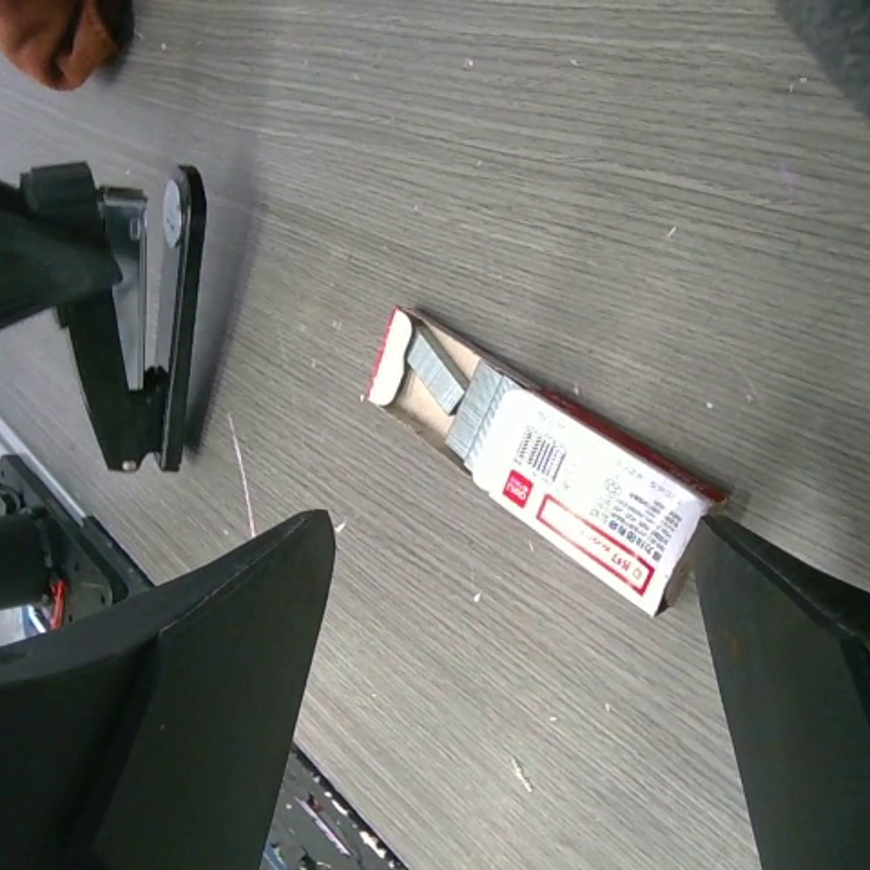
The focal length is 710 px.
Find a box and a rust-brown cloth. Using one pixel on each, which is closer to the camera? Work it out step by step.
Box: pixel (622, 508), depth ≈ 20.7 cm
Rust-brown cloth: pixel (57, 40), depth ≈ 37.8 cm
Compare the depths: 20.7 < 37.8
Closer to the camera: box
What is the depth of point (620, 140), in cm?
21.3
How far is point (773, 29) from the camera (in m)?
0.184
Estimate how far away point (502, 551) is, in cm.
25.1
